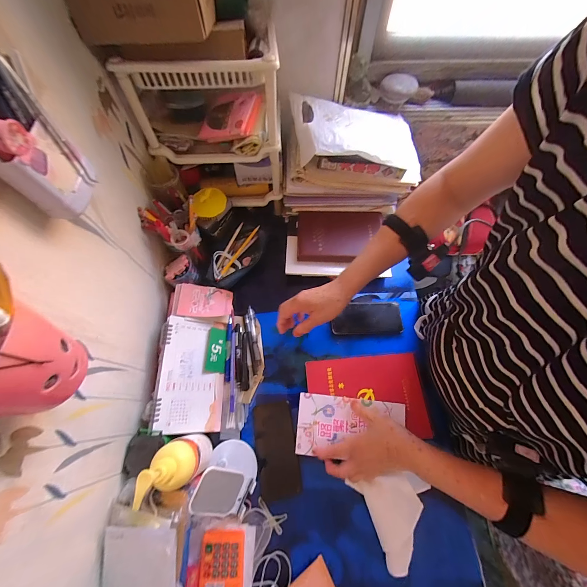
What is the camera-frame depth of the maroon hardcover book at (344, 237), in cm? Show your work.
Edge pixels: (297, 226), (380, 226)
Actual size parallel to the image plane ≈ 20.6 cm
Size in pixels = 380 - 297 = 83 px
Focal length ≈ 260 px
Distance = focal length × actual size / size in pixels = 260 × 20.6 / 83 = 64.5 cm
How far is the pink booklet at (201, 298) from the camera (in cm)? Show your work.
Edge pixels: (170, 300), (232, 306)
Actual size parallel to the image plane ≈ 13.6 cm
Size in pixels = √((232 - 170)² + (306 - 300)²) = 62 px
Distance = focal length × actual size / size in pixels = 260 × 13.6 / 62 = 57.0 cm
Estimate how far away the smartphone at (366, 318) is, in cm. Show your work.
Edge pixels: (330, 322), (402, 320)
Actual size parallel to the image plane ≈ 16.5 cm
Size in pixels = √((402 - 330)² + (322 - 320)²) = 72 px
Distance = focal length × actual size / size in pixels = 260 × 16.5 / 72 = 59.6 cm
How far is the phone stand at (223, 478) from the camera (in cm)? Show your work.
Edge pixels: (246, 442), (210, 516)
Actual size parallel to the image plane ≈ 13.6 cm
Size in pixels = √((246 - 210)² + (516 - 442)²) = 82 px
Distance = focal length × actual size / size in pixels = 260 × 13.6 / 82 = 43.1 cm
